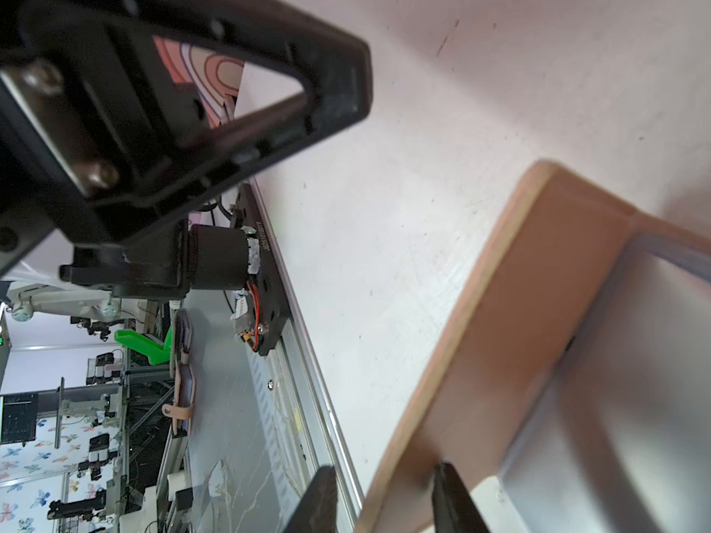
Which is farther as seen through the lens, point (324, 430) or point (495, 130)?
point (324, 430)

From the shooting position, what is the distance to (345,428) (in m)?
0.244

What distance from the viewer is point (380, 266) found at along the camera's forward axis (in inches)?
8.50

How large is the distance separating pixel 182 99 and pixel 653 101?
0.142m

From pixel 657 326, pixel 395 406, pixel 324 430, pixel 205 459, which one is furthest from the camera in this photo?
pixel 205 459

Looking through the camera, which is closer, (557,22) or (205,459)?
(557,22)

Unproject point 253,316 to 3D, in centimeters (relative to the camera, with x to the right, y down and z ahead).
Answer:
(-10.2, 4.9, 37.4)

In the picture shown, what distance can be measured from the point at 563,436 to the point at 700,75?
0.369 feet

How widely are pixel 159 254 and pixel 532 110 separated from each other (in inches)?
12.03

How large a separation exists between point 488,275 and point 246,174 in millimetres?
66

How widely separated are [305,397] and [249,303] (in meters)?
0.133

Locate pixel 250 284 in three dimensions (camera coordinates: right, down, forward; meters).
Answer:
(-0.107, 0.019, 0.385)

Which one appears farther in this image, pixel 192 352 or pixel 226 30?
pixel 192 352

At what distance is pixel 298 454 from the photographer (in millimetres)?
294

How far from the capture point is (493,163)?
0.152 meters

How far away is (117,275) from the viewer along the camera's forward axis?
30.9 centimetres

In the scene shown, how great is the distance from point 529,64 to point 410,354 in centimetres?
13.5

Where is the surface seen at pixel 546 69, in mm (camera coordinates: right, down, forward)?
(73, -70, 134)

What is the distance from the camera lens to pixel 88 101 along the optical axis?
87 mm

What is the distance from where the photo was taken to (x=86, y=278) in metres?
0.301

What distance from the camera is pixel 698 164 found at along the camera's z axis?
0.094 metres

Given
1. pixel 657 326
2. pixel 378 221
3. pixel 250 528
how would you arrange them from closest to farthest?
pixel 657 326, pixel 378 221, pixel 250 528

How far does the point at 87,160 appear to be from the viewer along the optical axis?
0.093 metres
